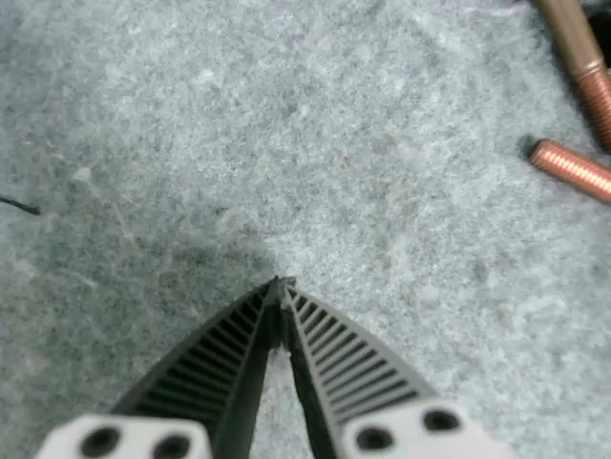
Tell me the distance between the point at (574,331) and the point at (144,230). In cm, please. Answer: 14 cm
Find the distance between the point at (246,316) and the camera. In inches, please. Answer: 4 in
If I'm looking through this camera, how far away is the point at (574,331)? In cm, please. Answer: 13 cm
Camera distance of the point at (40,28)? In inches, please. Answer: 6 in
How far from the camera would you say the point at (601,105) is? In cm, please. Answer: 13 cm
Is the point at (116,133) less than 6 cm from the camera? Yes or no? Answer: no
